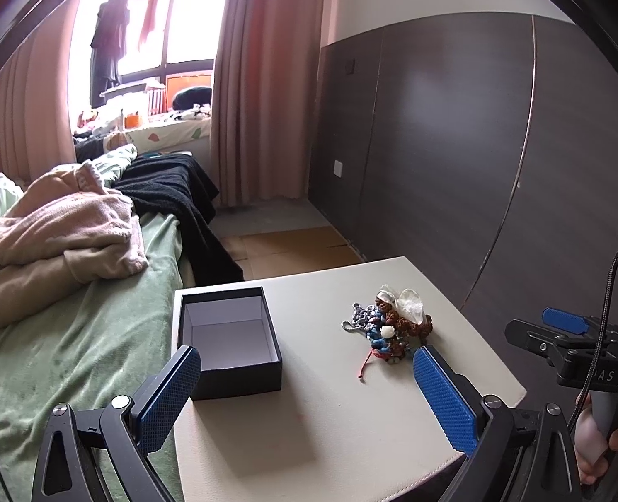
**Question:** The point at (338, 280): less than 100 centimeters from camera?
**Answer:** yes

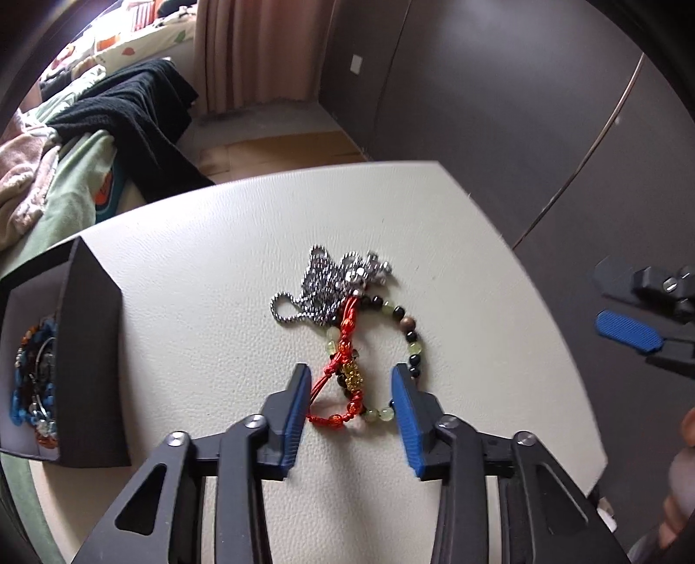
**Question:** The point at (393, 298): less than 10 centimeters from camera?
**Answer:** no

